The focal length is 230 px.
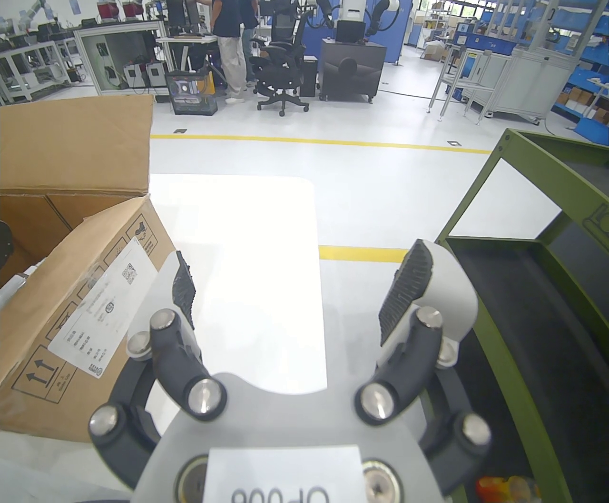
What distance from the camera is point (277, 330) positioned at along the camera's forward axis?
12.71 inches

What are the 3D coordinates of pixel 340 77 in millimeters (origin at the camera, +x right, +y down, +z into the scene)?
(601, -2067, 2758)

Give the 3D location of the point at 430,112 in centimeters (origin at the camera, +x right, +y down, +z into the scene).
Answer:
(176.9, -167.4, 278.0)

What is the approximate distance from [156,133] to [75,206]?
2494 millimetres

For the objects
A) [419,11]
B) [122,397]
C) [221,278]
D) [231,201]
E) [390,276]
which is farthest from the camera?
[419,11]

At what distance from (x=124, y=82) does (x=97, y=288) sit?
387.5cm

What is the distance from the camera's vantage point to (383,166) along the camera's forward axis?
186.2cm

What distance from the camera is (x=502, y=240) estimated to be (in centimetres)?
65.6

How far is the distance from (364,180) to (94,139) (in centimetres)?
169.7

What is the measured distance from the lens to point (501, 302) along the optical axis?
0.540 metres

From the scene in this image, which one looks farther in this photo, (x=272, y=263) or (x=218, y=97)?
(x=218, y=97)

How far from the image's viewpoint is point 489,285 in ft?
1.884

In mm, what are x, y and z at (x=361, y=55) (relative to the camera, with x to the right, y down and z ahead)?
(825, -2222, 2562)

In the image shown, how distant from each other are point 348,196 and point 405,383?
1.598 m

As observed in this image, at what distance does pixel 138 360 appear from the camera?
0.245 ft

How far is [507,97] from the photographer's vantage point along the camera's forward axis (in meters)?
2.534

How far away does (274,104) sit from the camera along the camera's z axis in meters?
2.813

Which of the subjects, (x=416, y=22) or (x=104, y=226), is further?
(x=416, y=22)

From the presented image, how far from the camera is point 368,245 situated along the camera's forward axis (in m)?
1.280

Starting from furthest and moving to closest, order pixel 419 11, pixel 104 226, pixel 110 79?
pixel 419 11 > pixel 110 79 > pixel 104 226

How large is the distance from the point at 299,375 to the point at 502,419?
0.786 metres

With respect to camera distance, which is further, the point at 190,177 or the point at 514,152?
the point at 190,177
